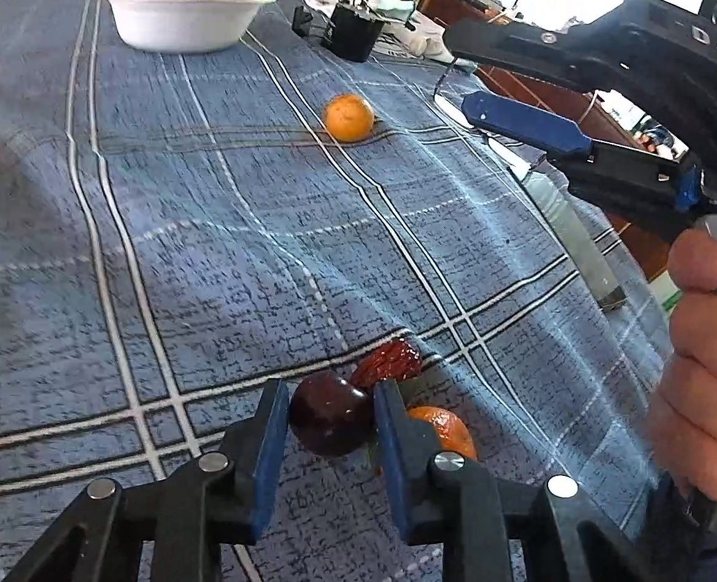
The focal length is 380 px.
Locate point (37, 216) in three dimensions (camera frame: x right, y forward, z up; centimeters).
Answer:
(-14.4, 12.2, 3.4)

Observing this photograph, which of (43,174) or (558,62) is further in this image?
(43,174)

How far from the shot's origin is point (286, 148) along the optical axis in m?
0.21

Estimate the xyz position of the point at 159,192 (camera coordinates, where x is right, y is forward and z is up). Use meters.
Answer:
(-0.088, 0.147, 0.044)

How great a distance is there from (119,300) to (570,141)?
0.20m

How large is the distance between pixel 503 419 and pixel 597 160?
0.13 meters

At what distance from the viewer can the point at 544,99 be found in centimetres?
88.0

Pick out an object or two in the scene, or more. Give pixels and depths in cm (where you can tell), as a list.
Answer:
- small orange (448,430)
- lone orange (348,117): 23.1 cm
- dark plum (331,421): 11.2 cm
- red date (390,359): 14.4 cm

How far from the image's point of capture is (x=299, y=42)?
31.0 cm

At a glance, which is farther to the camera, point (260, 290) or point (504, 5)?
point (504, 5)

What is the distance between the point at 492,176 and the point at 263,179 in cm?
20.7

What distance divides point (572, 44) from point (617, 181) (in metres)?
0.07

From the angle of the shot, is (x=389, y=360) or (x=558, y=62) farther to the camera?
(x=389, y=360)

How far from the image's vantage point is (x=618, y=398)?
0.700 feet

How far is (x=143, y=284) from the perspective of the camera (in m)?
0.13

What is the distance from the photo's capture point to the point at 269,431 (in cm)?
9.0

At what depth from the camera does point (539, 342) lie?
0.21 metres

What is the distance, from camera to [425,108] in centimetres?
33.4
